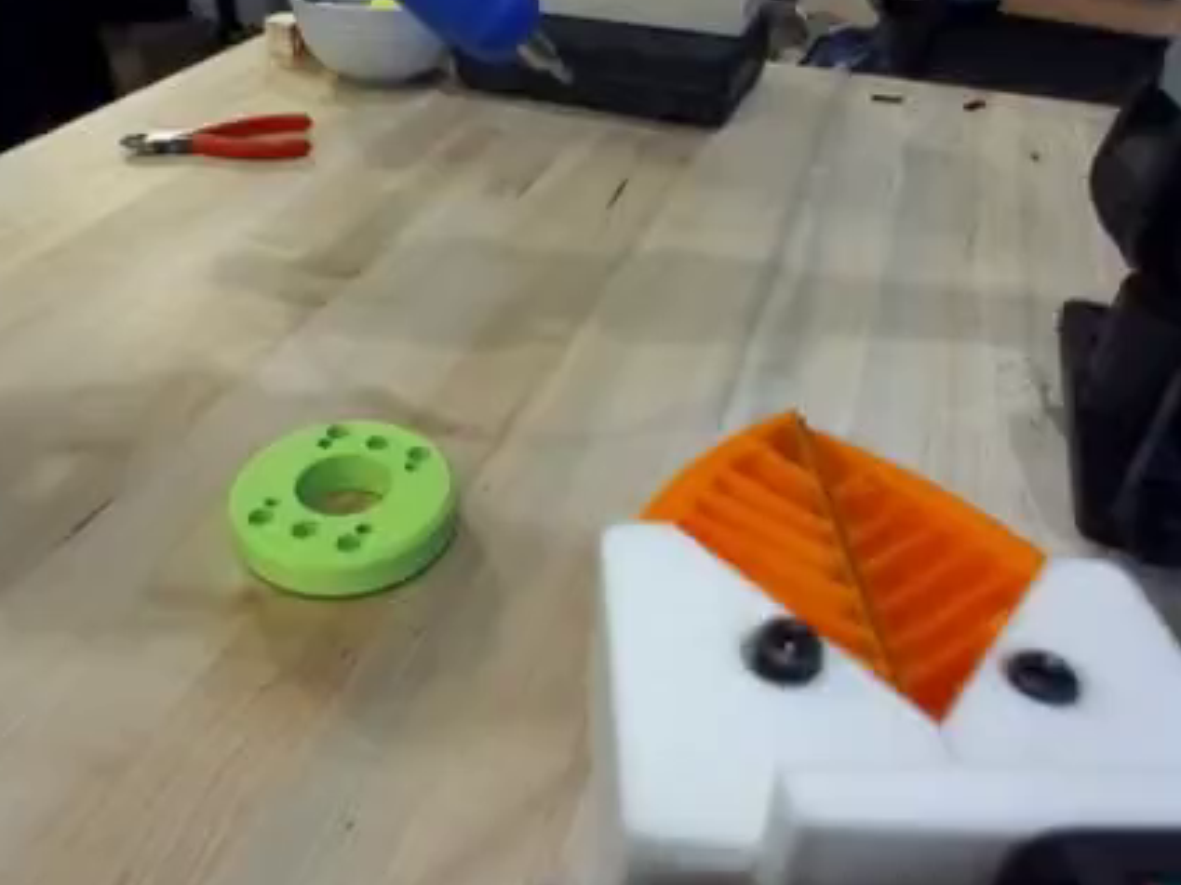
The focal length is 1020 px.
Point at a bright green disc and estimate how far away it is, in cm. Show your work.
Location: (342, 503)
Edges: (230, 509), (453, 509)
Size in the image = 453 - 230 = 223 px
Real size ~ 8.5 cm
Depth = focal length * real size / size in the image = 1020 * 8.5 / 223 = 38.9 cm
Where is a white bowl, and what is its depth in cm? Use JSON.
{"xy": [378, 46], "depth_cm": 80.7}
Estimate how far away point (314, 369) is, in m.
0.503
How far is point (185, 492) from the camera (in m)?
0.426
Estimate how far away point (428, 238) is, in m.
0.624
